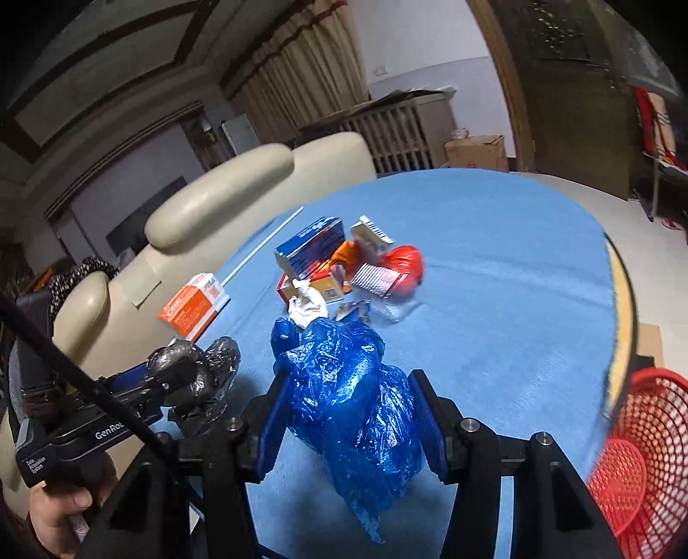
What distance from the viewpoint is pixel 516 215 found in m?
0.35

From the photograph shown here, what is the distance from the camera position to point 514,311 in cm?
23.6

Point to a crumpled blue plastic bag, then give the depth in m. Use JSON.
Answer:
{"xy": [348, 387], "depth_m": 0.099}

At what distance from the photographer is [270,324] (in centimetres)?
38.0

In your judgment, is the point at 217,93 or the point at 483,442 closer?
the point at 483,442

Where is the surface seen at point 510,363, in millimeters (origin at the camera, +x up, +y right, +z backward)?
(-53, 144, -199)

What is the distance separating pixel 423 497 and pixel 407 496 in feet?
0.04

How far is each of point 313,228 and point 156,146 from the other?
459.5cm

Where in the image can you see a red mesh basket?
(637, 452)

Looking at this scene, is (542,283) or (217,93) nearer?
(542,283)

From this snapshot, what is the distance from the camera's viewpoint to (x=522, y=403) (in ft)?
0.55

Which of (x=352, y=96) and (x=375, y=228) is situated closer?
(x=375, y=228)

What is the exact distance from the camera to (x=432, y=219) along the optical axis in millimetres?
437

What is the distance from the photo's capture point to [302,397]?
3.91 inches

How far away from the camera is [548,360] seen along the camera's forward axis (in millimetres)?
181

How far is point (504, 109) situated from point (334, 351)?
8.515 ft

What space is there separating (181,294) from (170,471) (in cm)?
46.8

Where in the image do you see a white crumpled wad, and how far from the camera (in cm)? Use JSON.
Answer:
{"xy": [306, 306], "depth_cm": 32.6}

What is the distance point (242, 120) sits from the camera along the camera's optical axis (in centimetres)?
340.5

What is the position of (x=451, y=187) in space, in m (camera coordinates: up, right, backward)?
(0.259, 0.232, -0.522)
